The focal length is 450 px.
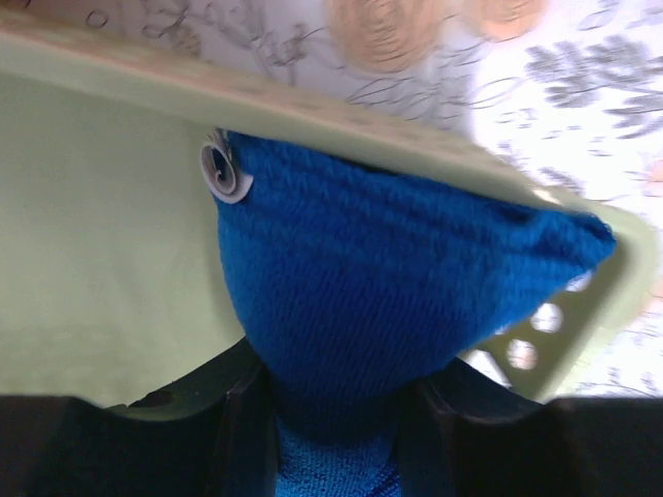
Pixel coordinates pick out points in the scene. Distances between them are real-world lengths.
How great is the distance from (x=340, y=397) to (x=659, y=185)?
0.578 ft

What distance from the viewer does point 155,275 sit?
18.0 centimetres

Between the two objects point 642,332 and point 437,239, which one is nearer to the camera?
point 437,239

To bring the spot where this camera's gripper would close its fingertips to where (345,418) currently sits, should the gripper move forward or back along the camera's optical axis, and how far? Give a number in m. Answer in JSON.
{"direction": "back", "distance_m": 0.046}

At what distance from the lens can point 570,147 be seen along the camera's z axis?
0.173m

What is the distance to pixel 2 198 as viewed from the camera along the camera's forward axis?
0.158m

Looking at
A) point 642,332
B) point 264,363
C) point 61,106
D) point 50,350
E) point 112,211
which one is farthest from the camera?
point 642,332

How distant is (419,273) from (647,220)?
0.553ft

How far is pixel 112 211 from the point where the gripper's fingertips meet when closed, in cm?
9.0

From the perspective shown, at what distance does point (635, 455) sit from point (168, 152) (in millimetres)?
153

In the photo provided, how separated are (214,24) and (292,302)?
0.099 m

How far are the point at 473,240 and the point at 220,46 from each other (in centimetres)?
10.7

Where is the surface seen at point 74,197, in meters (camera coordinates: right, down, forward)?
(-0.091, -0.018, 0.160)

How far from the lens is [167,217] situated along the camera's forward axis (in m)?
0.167

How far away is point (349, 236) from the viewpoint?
0.277 feet

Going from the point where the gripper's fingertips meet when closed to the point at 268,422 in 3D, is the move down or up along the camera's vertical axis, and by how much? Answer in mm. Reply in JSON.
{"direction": "down", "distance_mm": 19}

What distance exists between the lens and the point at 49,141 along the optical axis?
14.9 centimetres

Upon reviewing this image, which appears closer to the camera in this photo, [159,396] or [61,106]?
[159,396]

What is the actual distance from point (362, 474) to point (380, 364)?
1.51 inches

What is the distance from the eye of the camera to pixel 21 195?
0.518 ft

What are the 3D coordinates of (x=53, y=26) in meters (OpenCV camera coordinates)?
(-0.079, -0.063, 0.130)

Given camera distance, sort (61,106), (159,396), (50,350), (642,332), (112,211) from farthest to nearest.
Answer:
1. (642,332)
2. (50,350)
3. (112,211)
4. (61,106)
5. (159,396)

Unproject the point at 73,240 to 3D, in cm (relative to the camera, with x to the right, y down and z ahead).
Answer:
(-9.6, -0.3, 16.9)

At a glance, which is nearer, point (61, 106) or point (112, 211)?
point (61, 106)

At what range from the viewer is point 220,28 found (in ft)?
0.462

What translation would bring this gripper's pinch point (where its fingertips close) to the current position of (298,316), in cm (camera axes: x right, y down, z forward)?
(-1.0, -0.7, -5.7)

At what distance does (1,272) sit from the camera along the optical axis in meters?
0.173
